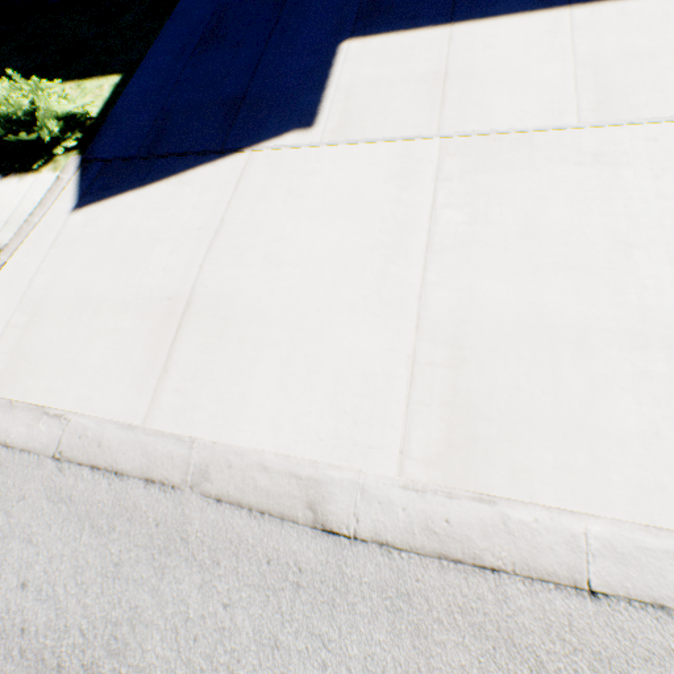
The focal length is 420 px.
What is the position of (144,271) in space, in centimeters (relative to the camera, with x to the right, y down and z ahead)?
(-194, -67, 422)

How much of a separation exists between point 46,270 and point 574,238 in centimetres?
524

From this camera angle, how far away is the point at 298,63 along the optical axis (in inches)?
205

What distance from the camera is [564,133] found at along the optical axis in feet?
12.1

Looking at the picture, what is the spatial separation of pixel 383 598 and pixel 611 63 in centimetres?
497

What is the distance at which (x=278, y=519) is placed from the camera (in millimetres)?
2938

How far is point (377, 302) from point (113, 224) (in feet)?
10.7

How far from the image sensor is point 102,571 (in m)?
3.11

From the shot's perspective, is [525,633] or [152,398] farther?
[152,398]

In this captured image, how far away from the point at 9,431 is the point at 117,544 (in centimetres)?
166

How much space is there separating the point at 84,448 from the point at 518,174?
4367 mm

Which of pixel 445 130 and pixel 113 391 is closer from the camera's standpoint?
pixel 113 391

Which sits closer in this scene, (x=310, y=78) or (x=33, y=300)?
(x=33, y=300)

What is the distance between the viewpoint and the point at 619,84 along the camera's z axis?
3758 millimetres

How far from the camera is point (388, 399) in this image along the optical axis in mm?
3044

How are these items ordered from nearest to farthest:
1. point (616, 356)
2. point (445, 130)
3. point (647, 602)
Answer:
point (647, 602) < point (616, 356) < point (445, 130)

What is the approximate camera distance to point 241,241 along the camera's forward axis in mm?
4067

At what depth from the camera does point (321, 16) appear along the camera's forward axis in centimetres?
556

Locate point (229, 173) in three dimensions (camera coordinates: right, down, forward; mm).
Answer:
(-1201, -1849, 4615)

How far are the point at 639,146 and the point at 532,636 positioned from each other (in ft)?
12.1

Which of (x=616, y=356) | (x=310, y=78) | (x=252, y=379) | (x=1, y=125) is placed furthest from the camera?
(x=1, y=125)

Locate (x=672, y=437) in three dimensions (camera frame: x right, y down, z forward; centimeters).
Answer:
(198, 58, 252)

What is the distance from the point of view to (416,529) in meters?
2.69
